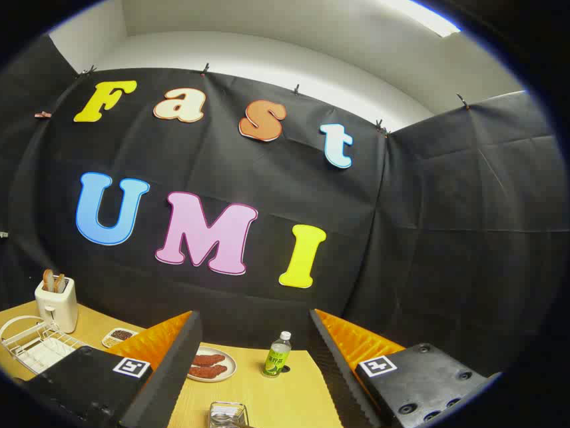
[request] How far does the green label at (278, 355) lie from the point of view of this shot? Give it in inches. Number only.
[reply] 20.0
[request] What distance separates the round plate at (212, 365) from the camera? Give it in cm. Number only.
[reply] 49.9
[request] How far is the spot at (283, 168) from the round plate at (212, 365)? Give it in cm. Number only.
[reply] 90.7
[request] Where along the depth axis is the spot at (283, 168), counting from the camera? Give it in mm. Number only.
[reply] 924
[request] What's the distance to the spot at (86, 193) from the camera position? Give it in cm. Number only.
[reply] 60.9
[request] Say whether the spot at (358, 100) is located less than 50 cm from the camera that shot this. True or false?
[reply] False.
